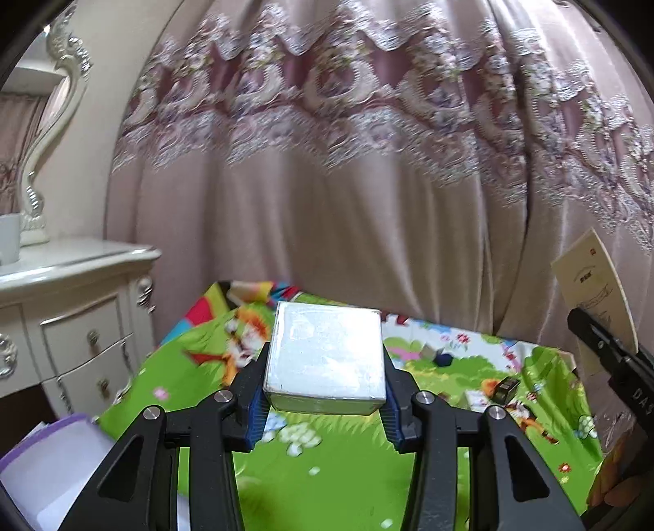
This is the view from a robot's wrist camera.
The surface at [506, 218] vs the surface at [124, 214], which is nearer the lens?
the surface at [506, 218]
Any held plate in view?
no
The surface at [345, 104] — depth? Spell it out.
fifty-three centimetres
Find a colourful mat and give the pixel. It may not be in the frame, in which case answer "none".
[327, 462]
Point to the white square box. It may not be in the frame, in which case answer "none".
[325, 355]
